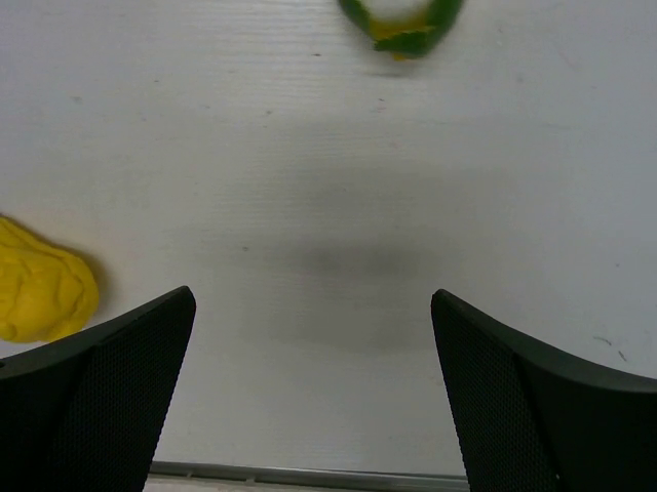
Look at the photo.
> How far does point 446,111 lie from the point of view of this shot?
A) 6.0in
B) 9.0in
B) 9.0in
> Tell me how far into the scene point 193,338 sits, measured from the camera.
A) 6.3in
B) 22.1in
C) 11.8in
C) 11.8in
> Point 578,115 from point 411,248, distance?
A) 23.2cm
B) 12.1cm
B) 12.1cm
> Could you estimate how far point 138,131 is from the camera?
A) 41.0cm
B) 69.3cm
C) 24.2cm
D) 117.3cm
C) 24.2cm
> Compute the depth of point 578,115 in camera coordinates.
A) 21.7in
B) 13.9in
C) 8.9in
C) 8.9in
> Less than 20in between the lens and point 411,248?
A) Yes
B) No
A) Yes
